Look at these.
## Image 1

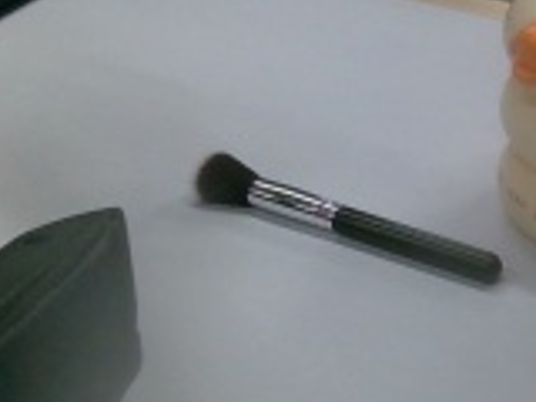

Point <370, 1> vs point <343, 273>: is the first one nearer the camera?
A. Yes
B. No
B.
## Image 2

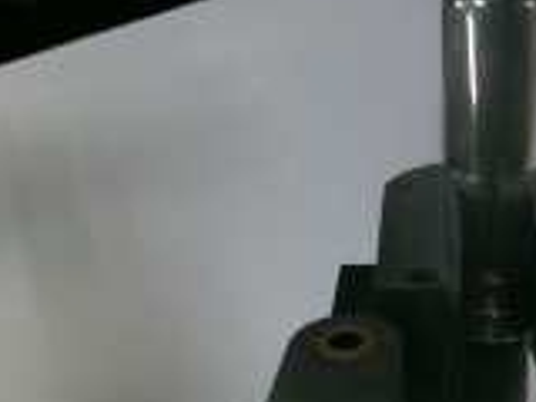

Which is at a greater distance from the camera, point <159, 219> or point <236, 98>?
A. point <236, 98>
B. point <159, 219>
A.
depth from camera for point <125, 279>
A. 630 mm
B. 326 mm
B.
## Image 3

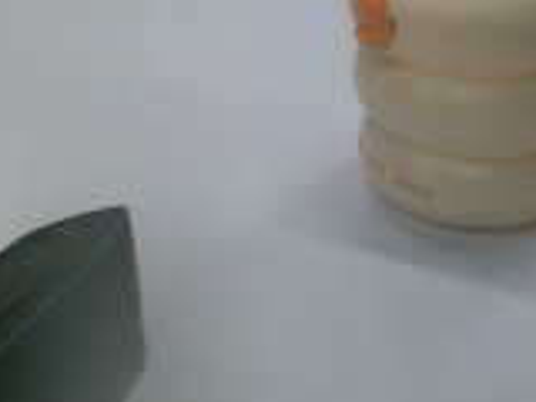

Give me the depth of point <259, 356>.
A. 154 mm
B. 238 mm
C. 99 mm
B.
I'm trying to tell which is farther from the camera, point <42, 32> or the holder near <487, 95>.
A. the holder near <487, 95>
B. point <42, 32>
B.
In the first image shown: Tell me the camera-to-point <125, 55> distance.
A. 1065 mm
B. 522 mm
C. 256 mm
B.
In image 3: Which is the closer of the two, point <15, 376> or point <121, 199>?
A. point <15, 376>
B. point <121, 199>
A.
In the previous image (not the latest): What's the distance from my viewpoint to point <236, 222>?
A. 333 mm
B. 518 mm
A.
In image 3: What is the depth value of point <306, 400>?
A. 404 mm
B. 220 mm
B.
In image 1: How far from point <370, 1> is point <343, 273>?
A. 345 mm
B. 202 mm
A.
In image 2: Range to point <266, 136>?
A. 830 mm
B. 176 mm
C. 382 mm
C.
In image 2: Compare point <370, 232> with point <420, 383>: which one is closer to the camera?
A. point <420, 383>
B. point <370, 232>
A.
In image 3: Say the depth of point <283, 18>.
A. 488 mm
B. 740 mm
A.
